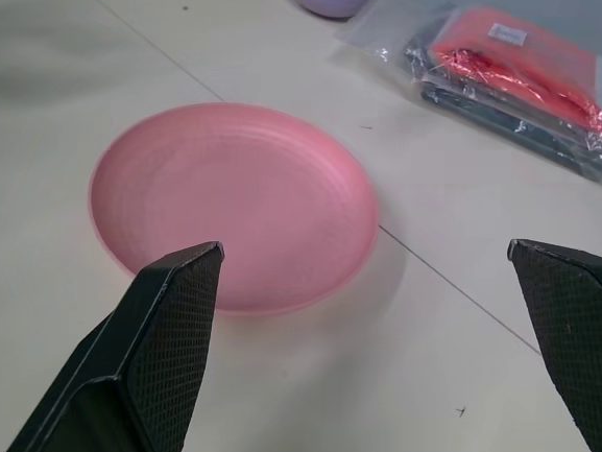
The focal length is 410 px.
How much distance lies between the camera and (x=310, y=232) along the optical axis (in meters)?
0.311

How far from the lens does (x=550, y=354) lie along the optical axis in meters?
0.085

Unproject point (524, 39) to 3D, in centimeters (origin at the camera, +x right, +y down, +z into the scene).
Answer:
(25.3, -21.2, 46.3)

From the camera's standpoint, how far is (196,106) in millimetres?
330

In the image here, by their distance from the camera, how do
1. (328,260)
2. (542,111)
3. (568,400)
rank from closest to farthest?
(568,400) → (328,260) → (542,111)

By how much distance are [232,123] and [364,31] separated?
0.793 ft

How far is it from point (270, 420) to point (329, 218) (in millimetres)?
155

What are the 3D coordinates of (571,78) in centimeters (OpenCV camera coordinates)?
(28.8, -15.7, 43.3)

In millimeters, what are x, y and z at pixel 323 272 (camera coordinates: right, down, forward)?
(16, 32, 279)

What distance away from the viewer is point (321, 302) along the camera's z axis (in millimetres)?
274

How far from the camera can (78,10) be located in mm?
438

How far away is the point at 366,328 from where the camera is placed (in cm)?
26.8

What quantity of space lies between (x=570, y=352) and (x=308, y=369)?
0.180 m

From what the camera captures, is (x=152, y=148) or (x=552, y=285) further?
(x=152, y=148)

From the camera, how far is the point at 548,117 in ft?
1.408

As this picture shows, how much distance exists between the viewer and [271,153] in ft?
1.154

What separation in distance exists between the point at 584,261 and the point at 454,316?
236 millimetres

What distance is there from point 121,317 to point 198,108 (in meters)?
0.292

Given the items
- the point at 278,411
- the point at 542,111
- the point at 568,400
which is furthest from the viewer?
the point at 542,111

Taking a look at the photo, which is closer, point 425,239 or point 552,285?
point 552,285

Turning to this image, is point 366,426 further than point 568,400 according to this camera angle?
Yes

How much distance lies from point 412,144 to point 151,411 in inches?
15.67

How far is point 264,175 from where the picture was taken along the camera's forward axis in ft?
1.122
